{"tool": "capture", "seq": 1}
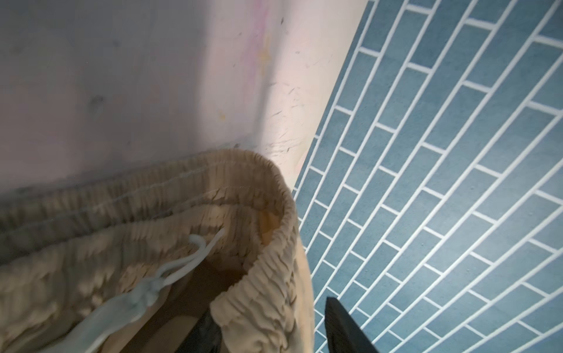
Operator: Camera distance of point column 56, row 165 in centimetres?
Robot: 6.8 cm
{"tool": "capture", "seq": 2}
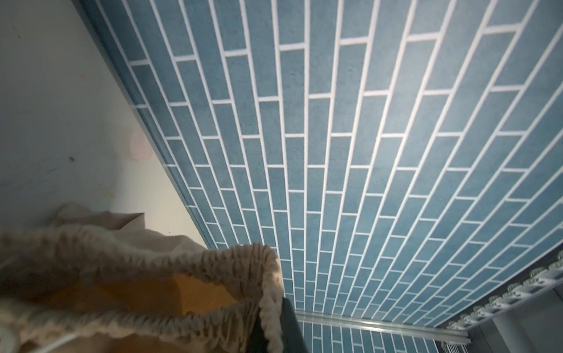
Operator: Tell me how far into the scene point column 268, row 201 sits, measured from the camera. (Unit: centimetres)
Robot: 47.5 cm
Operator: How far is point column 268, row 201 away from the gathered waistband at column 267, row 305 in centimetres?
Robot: 39.3 cm
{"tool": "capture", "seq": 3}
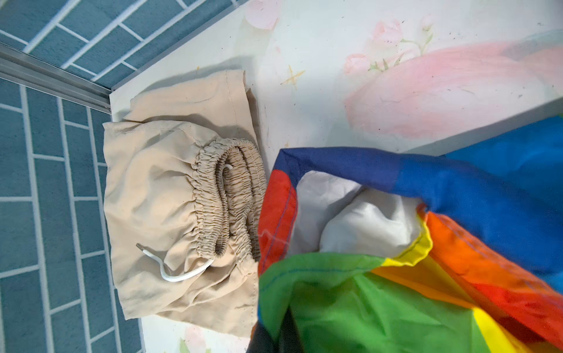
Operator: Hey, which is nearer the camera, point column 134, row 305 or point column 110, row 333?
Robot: point column 134, row 305
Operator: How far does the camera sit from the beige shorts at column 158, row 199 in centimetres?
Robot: 24.5 cm
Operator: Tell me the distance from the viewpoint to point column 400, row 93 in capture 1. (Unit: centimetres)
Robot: 33.2 cm
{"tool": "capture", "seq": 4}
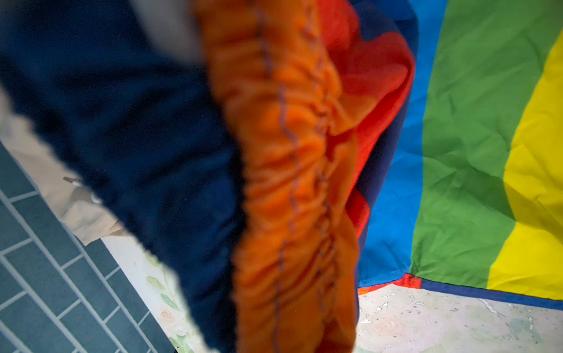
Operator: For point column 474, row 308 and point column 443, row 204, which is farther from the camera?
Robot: point column 474, row 308
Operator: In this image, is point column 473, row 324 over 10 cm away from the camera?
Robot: yep
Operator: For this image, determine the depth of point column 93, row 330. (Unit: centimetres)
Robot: 37.4 cm
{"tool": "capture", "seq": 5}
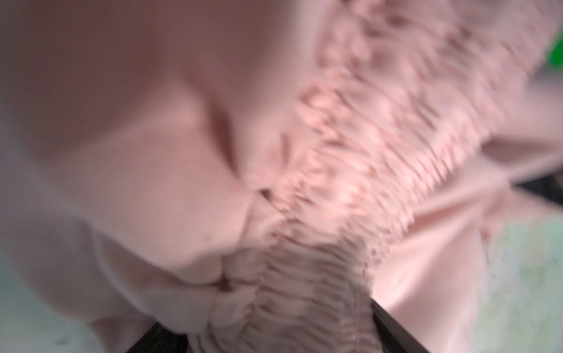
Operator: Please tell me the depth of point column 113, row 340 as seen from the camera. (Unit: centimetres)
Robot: 8.7 cm
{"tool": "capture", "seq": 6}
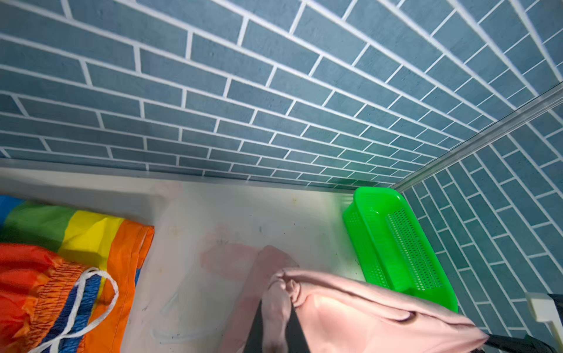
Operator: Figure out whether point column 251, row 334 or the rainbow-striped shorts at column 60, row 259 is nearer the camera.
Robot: point column 251, row 334
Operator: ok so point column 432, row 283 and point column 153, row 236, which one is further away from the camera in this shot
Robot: point column 432, row 283
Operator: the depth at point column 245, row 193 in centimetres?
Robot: 53.4 cm
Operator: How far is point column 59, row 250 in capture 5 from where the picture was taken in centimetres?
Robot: 8.0 cm
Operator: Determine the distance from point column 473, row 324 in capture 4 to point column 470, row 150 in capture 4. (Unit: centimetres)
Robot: 22.0 cm
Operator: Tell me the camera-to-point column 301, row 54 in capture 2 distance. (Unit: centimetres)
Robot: 27.3 cm
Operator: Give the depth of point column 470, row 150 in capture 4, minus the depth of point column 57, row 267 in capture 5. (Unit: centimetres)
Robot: 9.8 cm
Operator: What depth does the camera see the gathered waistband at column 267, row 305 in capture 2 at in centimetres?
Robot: 8.2 cm
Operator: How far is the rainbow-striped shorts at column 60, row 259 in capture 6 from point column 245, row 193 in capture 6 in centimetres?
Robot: 35.0 cm
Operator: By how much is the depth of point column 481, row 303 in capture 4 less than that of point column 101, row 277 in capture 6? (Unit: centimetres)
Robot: 3.8 cm
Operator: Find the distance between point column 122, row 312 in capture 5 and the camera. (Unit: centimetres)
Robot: 8.7 cm
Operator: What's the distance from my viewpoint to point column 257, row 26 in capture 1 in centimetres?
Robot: 12.1 cm
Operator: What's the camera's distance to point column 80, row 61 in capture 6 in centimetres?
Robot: 26.0 cm
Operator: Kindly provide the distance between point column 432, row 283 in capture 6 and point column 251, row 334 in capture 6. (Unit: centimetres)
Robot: 78.0 cm
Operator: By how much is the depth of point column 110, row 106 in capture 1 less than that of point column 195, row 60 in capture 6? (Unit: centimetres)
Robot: 21.1 cm
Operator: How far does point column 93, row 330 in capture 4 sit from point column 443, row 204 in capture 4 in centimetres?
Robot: 59.4 cm
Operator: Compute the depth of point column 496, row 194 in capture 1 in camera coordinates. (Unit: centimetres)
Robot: 31.9 cm
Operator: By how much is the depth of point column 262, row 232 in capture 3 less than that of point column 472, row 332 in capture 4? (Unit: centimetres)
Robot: 13.7 cm
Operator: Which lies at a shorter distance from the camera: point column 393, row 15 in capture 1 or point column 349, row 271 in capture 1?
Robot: point column 393, row 15 in capture 1
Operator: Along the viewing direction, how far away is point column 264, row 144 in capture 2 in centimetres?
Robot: 37.7 cm
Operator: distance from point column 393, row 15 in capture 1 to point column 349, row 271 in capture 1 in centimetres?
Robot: 46.3 cm
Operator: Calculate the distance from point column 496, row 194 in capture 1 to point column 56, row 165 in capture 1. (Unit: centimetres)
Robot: 50.2 cm
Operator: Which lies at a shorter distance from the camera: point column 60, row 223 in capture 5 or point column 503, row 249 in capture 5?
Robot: point column 60, row 223 in capture 5
